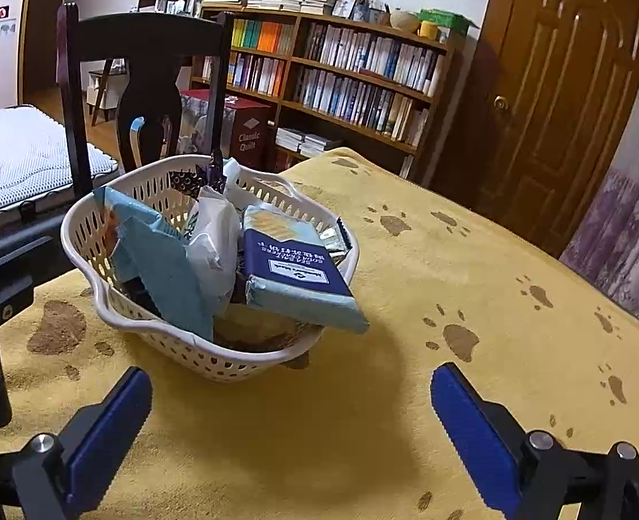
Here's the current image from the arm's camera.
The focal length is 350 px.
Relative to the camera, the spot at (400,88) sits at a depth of 1464 mm.
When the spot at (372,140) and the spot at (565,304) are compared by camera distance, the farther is the spot at (372,140).
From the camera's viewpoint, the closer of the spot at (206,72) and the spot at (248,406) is the spot at (248,406).
